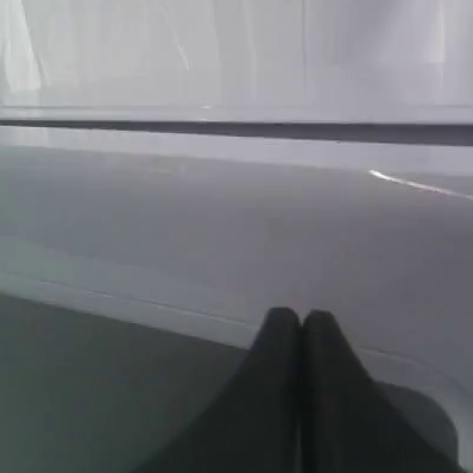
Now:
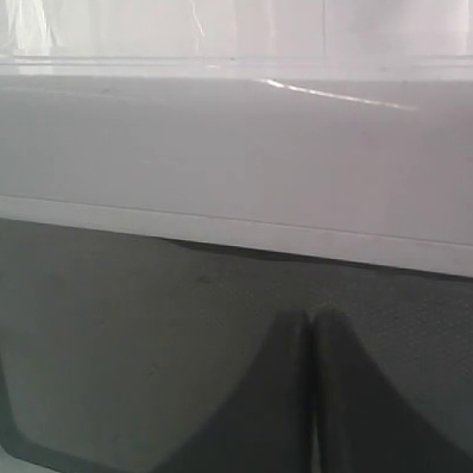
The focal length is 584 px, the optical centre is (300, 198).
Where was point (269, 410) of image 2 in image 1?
on the gripper
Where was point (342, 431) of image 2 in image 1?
on the gripper
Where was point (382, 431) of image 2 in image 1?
on the gripper
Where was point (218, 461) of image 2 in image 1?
on the gripper
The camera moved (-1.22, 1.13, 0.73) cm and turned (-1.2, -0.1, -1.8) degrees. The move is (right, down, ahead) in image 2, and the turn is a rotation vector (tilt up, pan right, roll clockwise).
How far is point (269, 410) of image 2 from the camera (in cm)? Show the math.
In image 1: it moves with the camera, so can't triangulate
Depth by eye ≈ 7.9 cm
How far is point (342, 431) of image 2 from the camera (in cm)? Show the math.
In image 1: it moves with the camera, so can't triangulate
Depth by eye ≈ 7.7 cm
